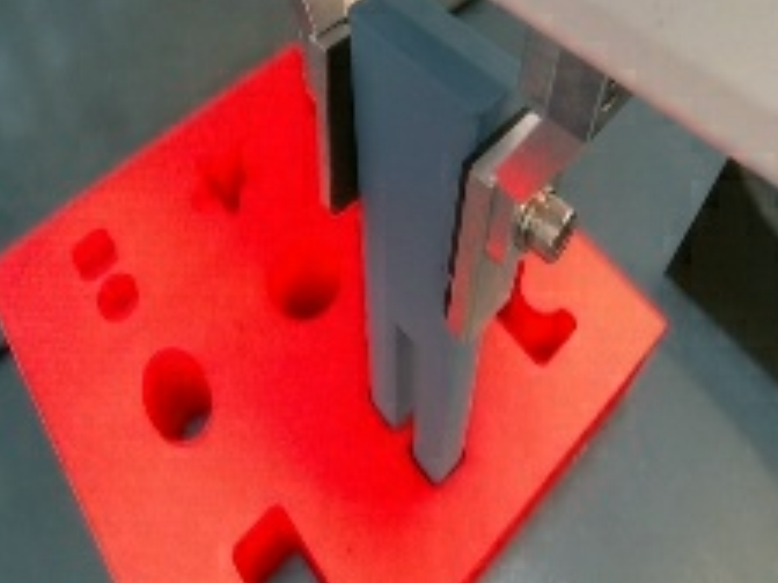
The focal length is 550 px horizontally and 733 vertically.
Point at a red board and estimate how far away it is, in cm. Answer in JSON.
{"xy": [206, 272], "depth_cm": 25.7}
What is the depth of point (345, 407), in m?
0.229
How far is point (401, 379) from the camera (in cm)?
20.1
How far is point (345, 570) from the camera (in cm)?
20.3
